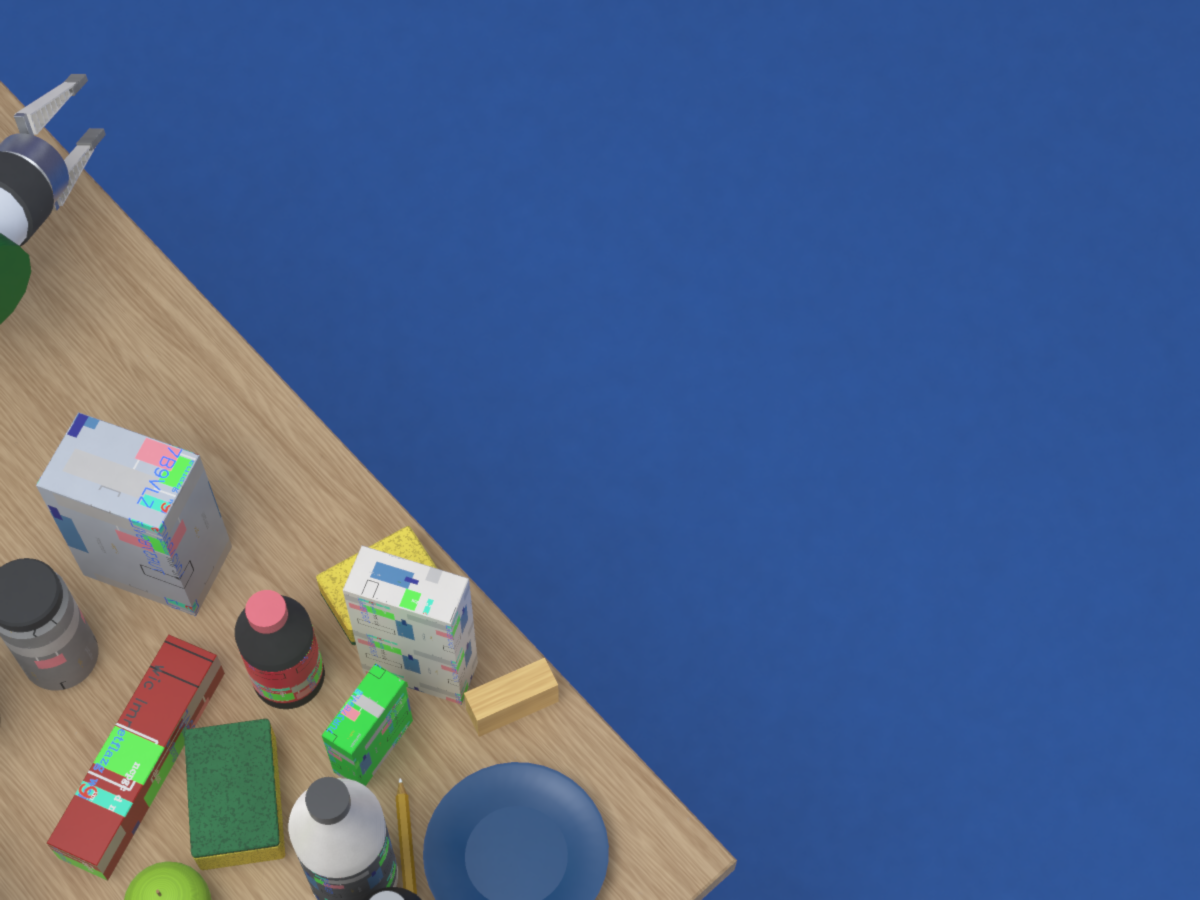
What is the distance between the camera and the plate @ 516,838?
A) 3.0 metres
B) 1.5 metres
B
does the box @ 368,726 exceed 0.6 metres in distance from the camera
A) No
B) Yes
B
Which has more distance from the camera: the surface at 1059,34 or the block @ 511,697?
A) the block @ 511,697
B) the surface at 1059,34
B
